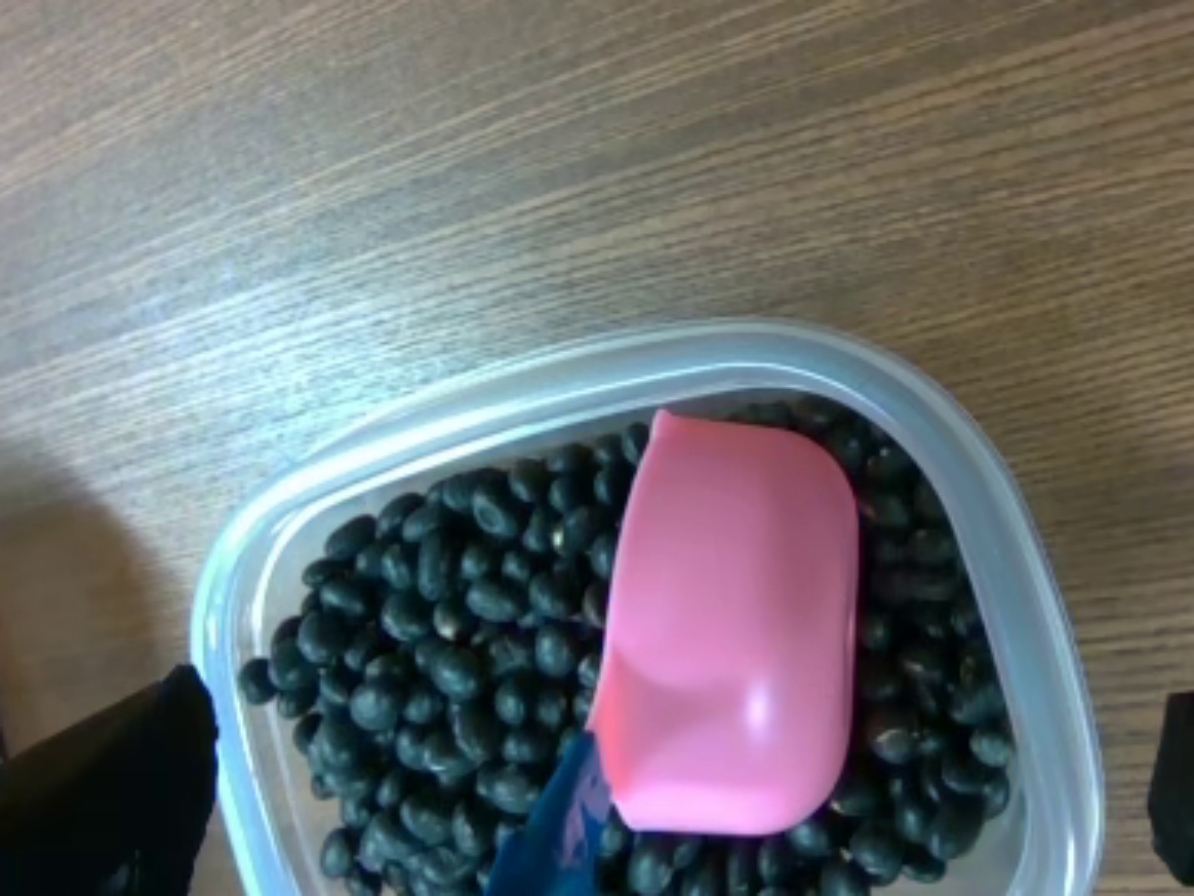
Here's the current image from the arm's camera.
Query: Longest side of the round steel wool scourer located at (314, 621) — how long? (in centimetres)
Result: Not found.
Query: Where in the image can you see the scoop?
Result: (718, 623)
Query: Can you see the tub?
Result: Yes.
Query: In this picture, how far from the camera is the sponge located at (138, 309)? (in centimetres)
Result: Not in frame.
